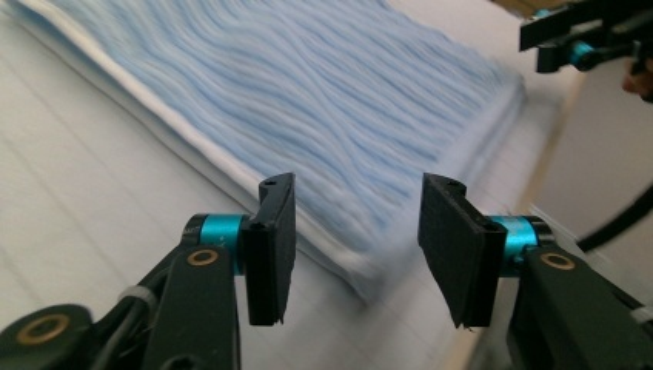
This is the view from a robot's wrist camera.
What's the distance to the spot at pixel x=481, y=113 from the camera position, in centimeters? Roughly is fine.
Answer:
25
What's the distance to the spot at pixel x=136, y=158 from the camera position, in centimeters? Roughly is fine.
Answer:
14
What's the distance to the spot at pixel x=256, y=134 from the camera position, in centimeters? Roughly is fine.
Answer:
17
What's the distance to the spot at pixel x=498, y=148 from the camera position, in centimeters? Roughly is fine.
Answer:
23
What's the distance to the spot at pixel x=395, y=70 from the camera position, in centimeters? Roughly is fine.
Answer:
25
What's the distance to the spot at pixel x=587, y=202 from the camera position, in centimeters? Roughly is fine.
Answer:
99
